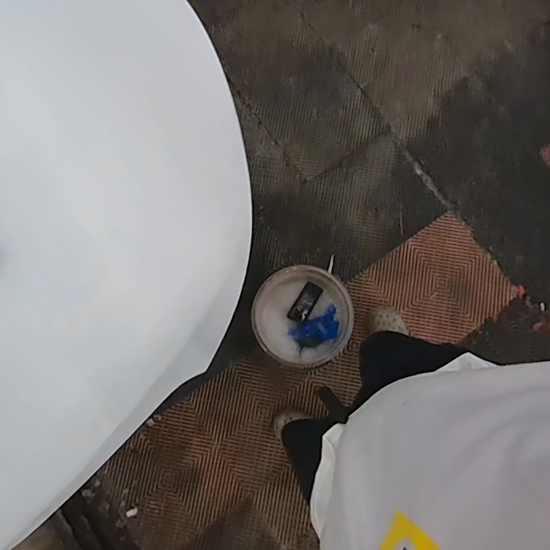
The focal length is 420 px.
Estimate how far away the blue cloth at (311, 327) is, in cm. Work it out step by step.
Edges: (290, 336), (336, 309)
Real size: about 17.6 cm
Size in the image = sqrt((336 - 290)^2 + (336 - 309)^2) = 53 px
Distance = focal length * real size / size in the image = 420 * 17.6 / 53 = 139.5 cm
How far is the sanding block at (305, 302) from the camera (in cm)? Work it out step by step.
Edges: (316, 285), (293, 322)
Real size: about 14.4 cm
Size in the image = sqrt((316 - 293)^2 + (322 - 285)^2) = 44 px
Distance = focal length * real size / size in the image = 420 * 14.4 / 44 = 137.5 cm
